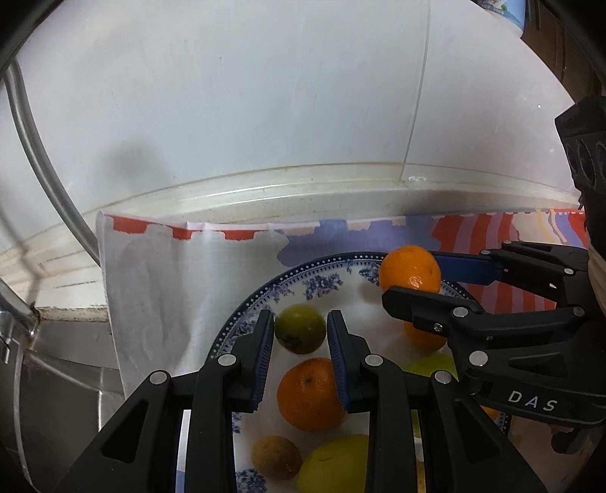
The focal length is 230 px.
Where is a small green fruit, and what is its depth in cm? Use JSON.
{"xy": [300, 328], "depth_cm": 10.8}
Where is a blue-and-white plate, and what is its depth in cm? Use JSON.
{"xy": [303, 271], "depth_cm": 17.2}
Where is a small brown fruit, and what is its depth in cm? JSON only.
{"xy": [277, 457], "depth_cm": 8.4}
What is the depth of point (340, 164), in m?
0.184
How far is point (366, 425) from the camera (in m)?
0.110
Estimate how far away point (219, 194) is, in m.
0.180
